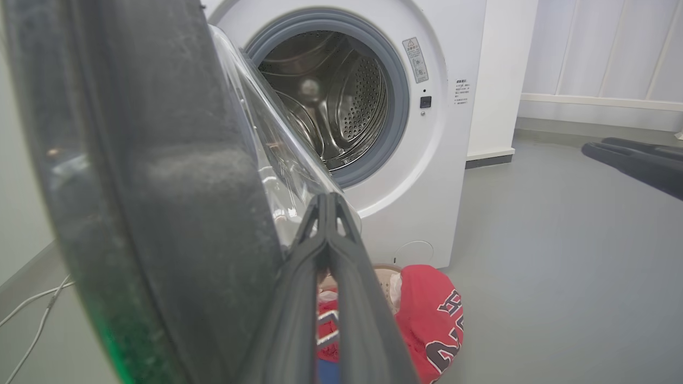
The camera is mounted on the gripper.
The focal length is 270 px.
What's the camera depth reading for the spot at 399,224? Answer in millimeters. Answer: 640
camera distance: the spot at 623,344 less than the spot at 629,199? Answer: Yes
Give me the direct distance from the spot at 432,369 to the spot at 629,199. Answer in millimeters. Answer: 1179
